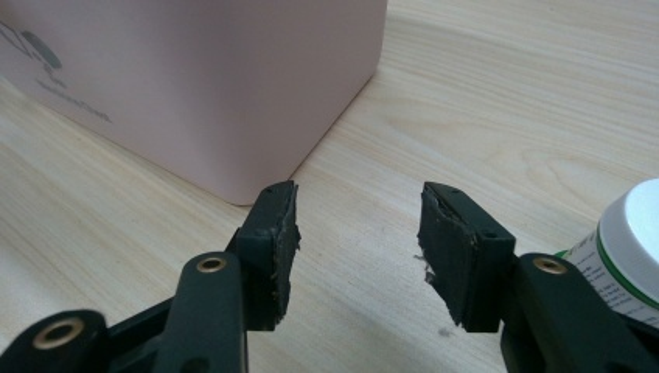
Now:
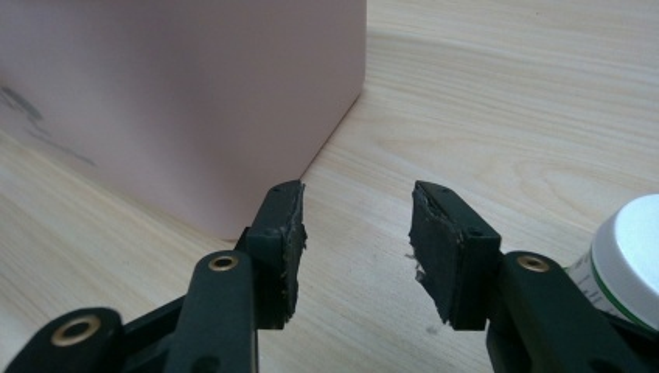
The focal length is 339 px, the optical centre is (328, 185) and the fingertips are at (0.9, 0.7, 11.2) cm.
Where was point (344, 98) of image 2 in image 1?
[356, 81]
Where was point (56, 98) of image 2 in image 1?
[83, 45]
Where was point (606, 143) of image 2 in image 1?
[611, 138]
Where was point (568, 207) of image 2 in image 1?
[571, 196]
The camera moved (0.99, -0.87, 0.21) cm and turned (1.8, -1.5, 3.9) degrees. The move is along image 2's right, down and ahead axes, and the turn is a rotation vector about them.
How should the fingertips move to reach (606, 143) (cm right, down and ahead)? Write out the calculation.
In image 1: (611, 138)
Lens distortion: small
With the camera's turn undone = (611, 138) rotated by (-1.8, 1.5, -3.9) degrees = (621, 128)
Shift in x = 621 - 606 = 15 px
Pixels from centre = 621 - 328 = 293 px
Depth = (focal length · move right - pixels from centre · move ahead) / shift = (339 · 0.99 - 293 · 0.21) / 15 = (335.61 - 61.53) / 15 = 274.08 / 15 = 18.3 cm
Right of the camera ≈ 15.2 cm
Down from the camera ≈ -2.3 cm
From the fingertips = (right, down, depth) - fingertips = (15.2, -2.3, 18.3) - (0.9, 0.7, 11.2) = (14.3, -3.0, 7.1) cm
Would the fingertips close on that exact spot? no
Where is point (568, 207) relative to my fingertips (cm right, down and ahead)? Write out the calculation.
In image 1: (571, 196)
Lens distortion: small
With the camera's turn undone = (571, 196) rotated by (-1.8, 1.5, -3.9) degrees = (585, 190)
Shift in x = 585 - 568 = 17 px
Pixels from centre = 585 - 328 = 257 px
Depth = (focal length · move right - pixels from centre · move ahead) / shift = (339 · 0.99 - 257 · 0.21) / 17 = (335.61 - 53.97) / 17 = 281.64 / 17 = 16.6 cm
Right of the camera = (x - centre x) · depth / focal length = (568 - 328) · 16.6 / 339 = 11.8 cm
Down from the camera = (y - centre y) · depth / focal length = (207 - 185) · 16.6 / 339 = 1.1 cm
From the fingertips = (right, down, depth) - fingertips = (11.8, 1.1, 16.6) - (0.9, 0.7, 11.2) = (10.9, 0.4, 5.4) cm
Would the fingertips close on that exact spot? no
